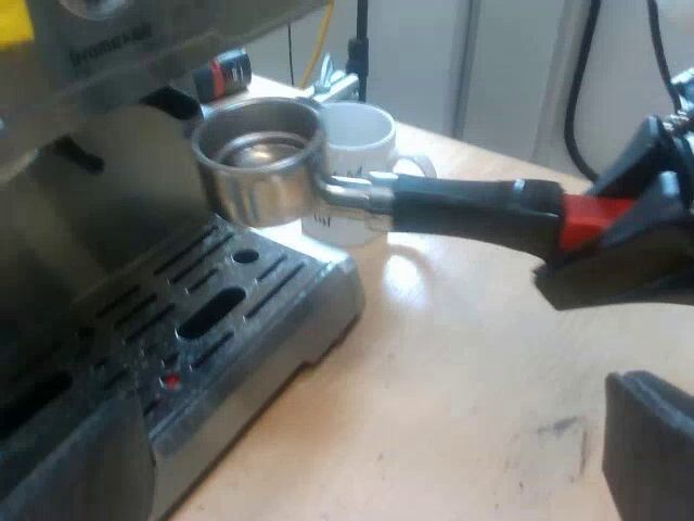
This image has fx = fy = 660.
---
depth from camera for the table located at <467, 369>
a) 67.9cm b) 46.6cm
b) 46.6cm
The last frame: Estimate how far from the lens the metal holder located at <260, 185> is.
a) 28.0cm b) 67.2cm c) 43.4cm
a) 28.0cm
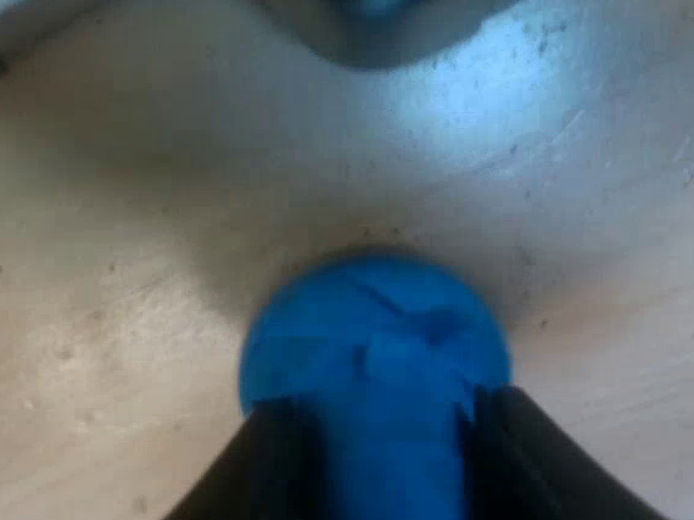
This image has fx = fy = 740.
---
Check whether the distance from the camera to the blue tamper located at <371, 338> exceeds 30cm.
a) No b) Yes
a) No
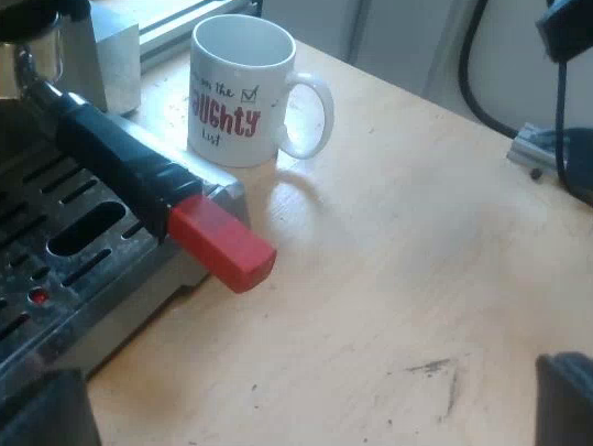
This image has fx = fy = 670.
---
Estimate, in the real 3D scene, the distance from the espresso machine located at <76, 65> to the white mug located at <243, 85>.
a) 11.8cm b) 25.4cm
a) 11.8cm
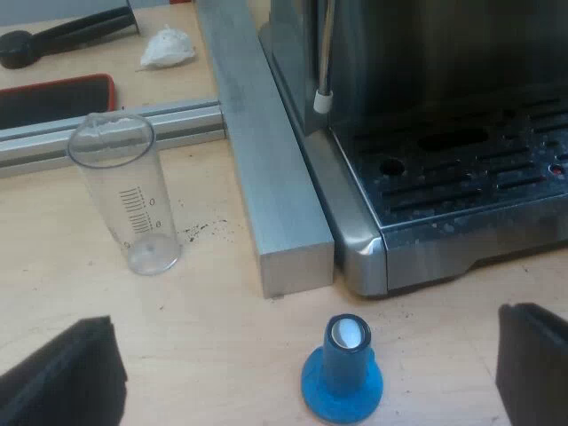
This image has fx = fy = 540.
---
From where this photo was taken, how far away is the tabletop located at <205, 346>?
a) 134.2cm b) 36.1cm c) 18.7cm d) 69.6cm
b) 36.1cm
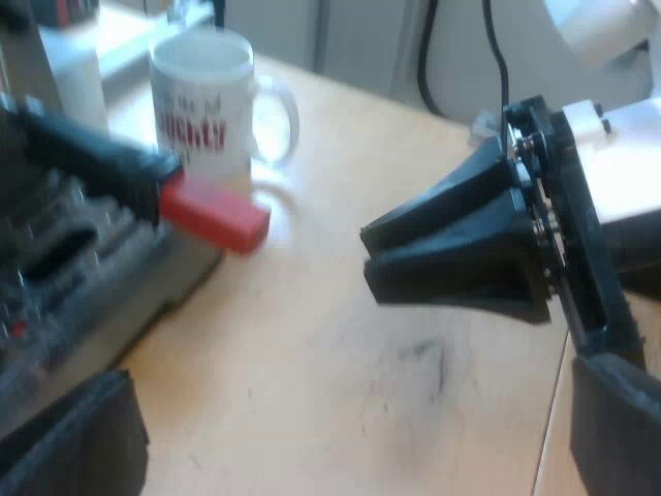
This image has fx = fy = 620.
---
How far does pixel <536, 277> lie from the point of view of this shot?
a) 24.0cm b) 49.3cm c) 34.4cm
a) 24.0cm
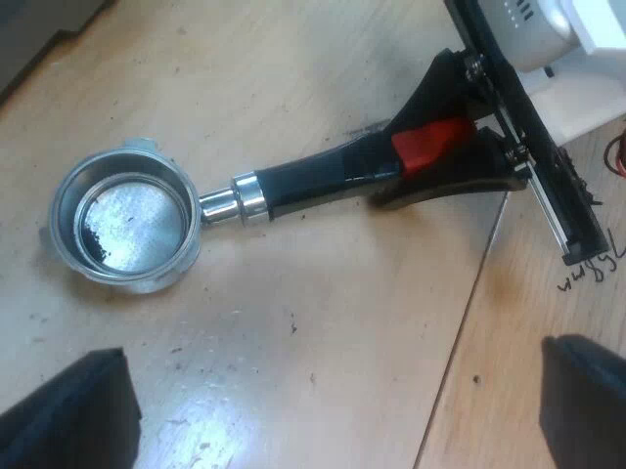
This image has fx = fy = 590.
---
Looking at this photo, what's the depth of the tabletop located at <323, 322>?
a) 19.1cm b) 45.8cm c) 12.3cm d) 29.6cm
d) 29.6cm
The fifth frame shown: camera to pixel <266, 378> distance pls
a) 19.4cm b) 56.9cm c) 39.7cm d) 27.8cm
c) 39.7cm
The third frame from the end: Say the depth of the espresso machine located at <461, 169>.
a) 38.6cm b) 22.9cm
a) 38.6cm
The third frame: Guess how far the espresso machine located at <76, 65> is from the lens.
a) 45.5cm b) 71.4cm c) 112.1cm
a) 45.5cm
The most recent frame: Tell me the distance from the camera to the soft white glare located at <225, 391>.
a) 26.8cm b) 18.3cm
a) 26.8cm
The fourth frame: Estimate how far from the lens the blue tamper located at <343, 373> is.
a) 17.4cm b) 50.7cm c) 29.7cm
c) 29.7cm
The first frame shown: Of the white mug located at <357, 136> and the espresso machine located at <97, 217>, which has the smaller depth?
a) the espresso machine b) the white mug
a) the espresso machine
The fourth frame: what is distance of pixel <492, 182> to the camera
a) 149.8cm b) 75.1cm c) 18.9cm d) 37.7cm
d) 37.7cm
